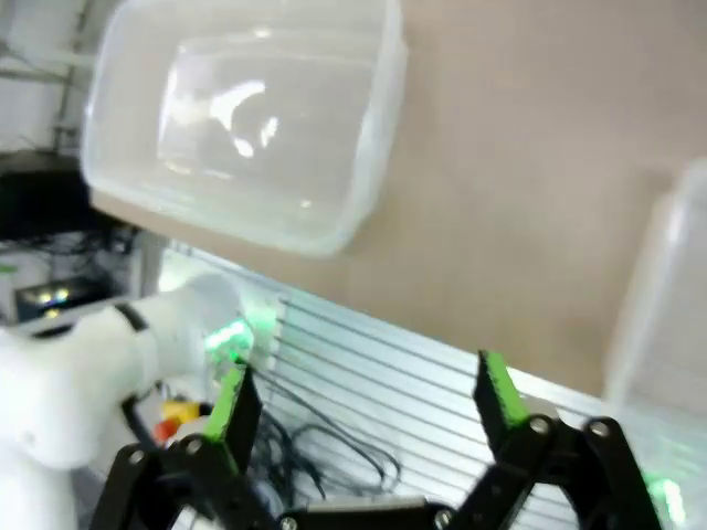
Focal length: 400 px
Input: How far off is the point at (94, 248) from whoever took this picture?
Output: about 69.4 inches
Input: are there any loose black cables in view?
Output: yes, there's a tangle of black cables near the bottom.
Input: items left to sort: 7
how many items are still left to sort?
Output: 7 items
Input: How far apart are the point at (613, 50) and the point @ (398, 370) in real space, point to point?
Output: about 17.7 inches
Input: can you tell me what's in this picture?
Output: a black gripper with green strips is over a workspace with clear plastic containers on a brown surface, a slotted metal panel, black cables and a white robot arm off to the left.
Input: The point at (271, 169) vs the point @ (398, 370): is the first one nearer the camera? (Y/N)
Output: Y
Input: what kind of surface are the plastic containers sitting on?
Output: they're on a plain brown, flat tabletop.
